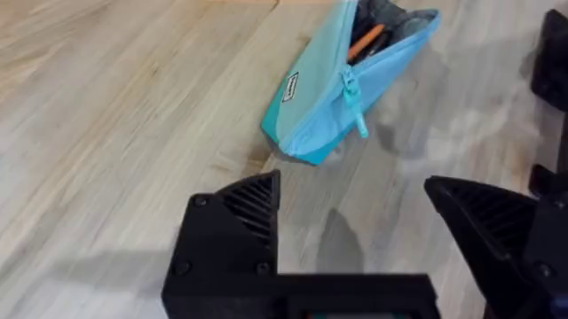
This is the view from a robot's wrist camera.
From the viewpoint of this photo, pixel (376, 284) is 3.7 inches away.
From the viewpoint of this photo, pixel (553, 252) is 6.2 inches away.
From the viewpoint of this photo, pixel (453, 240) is 14.7 inches away.
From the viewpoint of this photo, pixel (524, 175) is 17.6 inches away.
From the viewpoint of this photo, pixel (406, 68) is 17.7 inches away.
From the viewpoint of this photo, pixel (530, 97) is 20.1 inches away.
